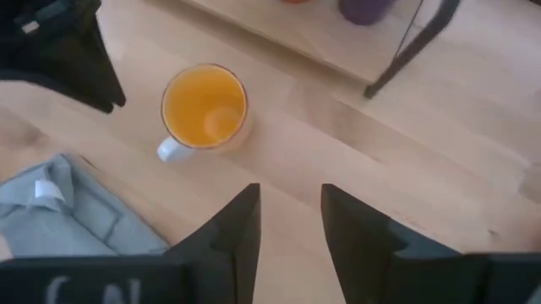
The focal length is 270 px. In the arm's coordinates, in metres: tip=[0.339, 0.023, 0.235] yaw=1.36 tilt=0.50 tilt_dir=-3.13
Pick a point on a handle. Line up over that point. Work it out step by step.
Handle: pixel (172, 151)
Where the gripper would land: (300, 191)
Error right in the image ≈ -0.132 m
Error up in the image ≈ 0.041 m
Image right, in the arm's axes = (cos(yaw), sin(yaw)) = (cos(1.36), sin(1.36)) = (0.209, 0.978)
Image up, in the arm's axes = (-sin(yaw), cos(yaw)) = (-0.978, 0.209)
Move = error right × image right + error up × image up = -0.132 × (0.209, 0.978) + 0.041 × (-0.978, 0.209) = (-0.068, -0.121) m
Target = tip + move = (0.339, 0.023) + (-0.068, -0.121) = (0.271, -0.098) m
Length of the move = √((-0.068)² + (-0.121)²) = 0.139 m
Lined up already (within 0.02 m)? 0.139 ≥ 0.02, so no
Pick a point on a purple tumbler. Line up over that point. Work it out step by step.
Purple tumbler: pixel (370, 13)
Where the gripper would land: (300, 191)
Error right in the image ≈ 0.083 m
Error up in the image ≈ 0.199 m
Image right, in the arm's axes = (cos(yaw), sin(yaw)) = (cos(1.36), sin(1.36)) = (0.209, 0.978)
Image up, in the arm's axes = (-sin(yaw), cos(yaw)) = (-0.978, 0.209)
Move = error right × image right + error up × image up = 0.083 × (0.209, 0.978) + 0.199 × (-0.978, 0.209) = (-0.177, 0.123) m
Target = tip + move = (0.339, 0.023) + (-0.177, 0.123) = (0.162, 0.146) m
Length of the move = √((-0.177)² + 0.123²) = 0.216 m
Lined up already (within 0.02 m)? 0.216 ≥ 0.02, so no
